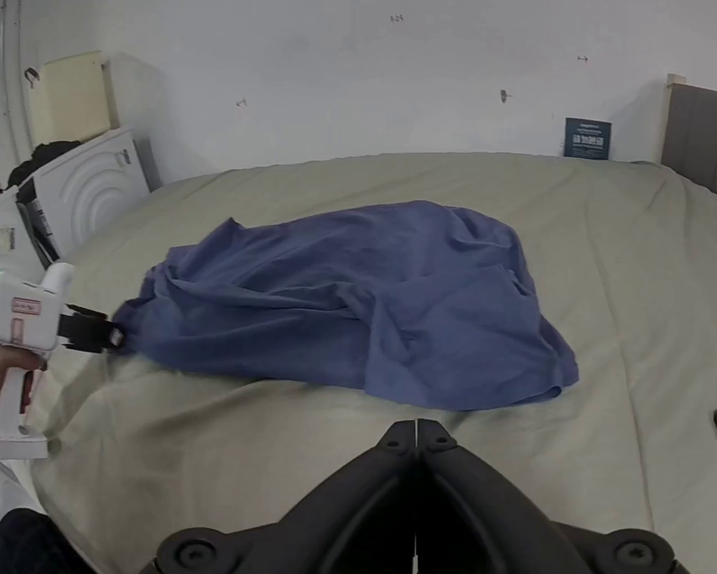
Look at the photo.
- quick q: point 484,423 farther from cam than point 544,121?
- no
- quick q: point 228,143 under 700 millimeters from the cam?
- no
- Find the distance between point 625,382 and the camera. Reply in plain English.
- Maybe 215 millimeters.
